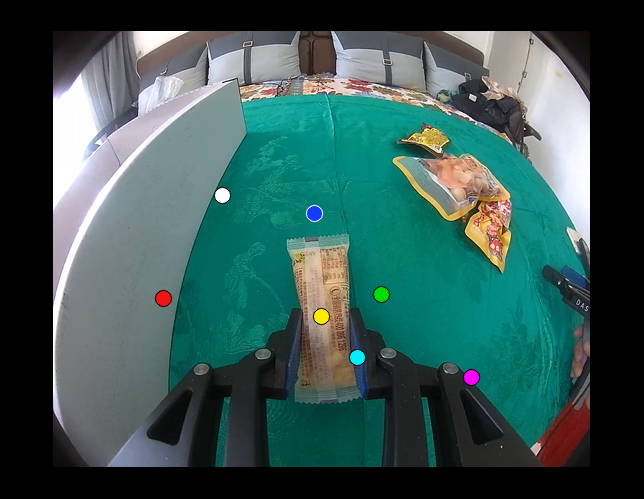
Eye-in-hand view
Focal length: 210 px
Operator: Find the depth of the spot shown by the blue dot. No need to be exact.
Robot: 18 cm
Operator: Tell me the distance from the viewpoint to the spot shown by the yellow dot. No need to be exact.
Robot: 11 cm
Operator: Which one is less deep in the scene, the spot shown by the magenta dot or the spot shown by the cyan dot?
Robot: The spot shown by the cyan dot
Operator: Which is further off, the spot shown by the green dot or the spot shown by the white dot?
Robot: The spot shown by the white dot
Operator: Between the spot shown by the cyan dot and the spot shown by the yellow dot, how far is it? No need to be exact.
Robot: 4 cm
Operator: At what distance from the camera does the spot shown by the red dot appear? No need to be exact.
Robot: 11 cm
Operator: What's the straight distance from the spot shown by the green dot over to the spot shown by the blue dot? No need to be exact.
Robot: 9 cm
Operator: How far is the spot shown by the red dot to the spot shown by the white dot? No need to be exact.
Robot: 12 cm
